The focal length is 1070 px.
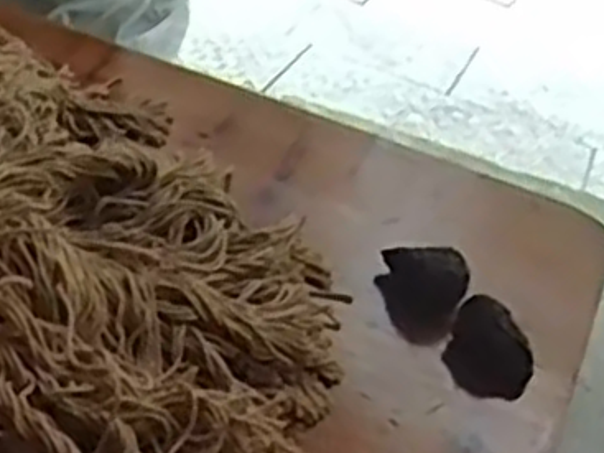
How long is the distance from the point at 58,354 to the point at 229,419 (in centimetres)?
7.1

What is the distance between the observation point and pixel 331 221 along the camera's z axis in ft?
1.862

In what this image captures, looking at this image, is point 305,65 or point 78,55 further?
point 305,65

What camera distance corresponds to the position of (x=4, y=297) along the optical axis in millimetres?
404

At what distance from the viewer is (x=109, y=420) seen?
388mm

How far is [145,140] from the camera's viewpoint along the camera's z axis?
1.953ft

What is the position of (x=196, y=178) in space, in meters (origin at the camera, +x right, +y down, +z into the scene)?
(-0.055, -0.025, 0.560)

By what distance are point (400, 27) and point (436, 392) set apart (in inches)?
68.49

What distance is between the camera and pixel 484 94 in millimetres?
2051

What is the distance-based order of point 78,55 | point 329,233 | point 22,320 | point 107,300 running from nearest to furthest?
1. point 22,320
2. point 107,300
3. point 329,233
4. point 78,55

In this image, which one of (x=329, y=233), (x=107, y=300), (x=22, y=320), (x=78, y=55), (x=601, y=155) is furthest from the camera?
(x=601, y=155)

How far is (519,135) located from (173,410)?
5.270 feet

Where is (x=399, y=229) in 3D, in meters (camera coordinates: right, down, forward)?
(0.053, 0.002, 0.590)

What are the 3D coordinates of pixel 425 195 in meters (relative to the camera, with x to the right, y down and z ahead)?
(0.068, -0.017, 0.598)

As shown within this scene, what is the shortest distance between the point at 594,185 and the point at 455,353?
4.511 ft

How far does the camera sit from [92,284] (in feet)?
1.456

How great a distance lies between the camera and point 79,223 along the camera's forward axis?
51.0 centimetres

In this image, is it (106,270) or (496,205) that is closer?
(106,270)

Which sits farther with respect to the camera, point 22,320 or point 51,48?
point 51,48

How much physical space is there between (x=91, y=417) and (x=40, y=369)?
2.9cm

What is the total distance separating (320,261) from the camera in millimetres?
539

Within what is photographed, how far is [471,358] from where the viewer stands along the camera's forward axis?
50.6cm

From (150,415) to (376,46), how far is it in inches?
69.59
